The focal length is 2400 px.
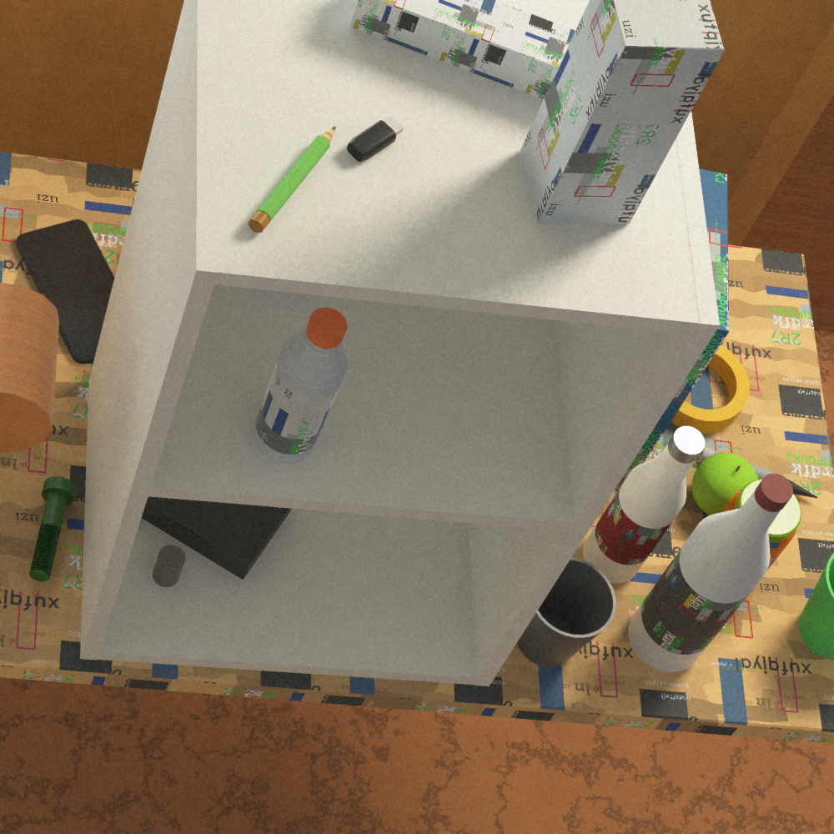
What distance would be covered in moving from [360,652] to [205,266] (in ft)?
2.19

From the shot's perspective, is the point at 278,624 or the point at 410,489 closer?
the point at 410,489

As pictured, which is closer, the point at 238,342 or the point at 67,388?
the point at 238,342

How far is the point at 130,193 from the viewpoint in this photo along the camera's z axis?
2.49m

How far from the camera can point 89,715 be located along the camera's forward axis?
10.160 ft

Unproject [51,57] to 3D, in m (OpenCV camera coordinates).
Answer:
(-0.392, -0.385, 2.575)

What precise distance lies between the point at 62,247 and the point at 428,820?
3.500ft

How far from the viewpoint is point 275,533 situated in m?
2.30

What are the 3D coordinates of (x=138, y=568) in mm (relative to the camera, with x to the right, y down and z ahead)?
(-260, 142, 2248)

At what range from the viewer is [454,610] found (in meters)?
2.31

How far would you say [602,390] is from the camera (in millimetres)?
1982

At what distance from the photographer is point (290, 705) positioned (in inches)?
125.01

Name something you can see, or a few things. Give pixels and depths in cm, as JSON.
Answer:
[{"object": "bottle", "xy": [707, 580], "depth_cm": 220.3}]

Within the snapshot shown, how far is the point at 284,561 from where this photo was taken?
7.514ft

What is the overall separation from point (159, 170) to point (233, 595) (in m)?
0.48

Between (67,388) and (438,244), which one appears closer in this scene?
(438,244)

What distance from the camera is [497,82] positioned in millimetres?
1842

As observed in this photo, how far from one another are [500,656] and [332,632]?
0.16m
